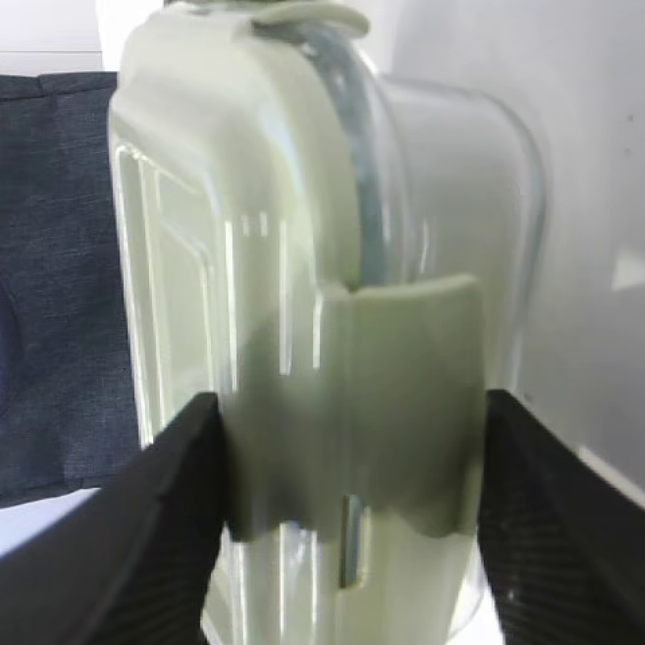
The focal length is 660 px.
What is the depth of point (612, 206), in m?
0.107
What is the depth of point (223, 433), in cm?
10.7
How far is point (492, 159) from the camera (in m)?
0.127
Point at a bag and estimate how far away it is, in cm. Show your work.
Pixel: (28, 410)
Opposite edges: (30, 78), (30, 499)
Size in pixels = 499 - 78 = 421 px
True size ≈ 22.7 cm
Depth = focal length × true size / size in pixels = 660 × 22.7 / 421 = 35.6 cm
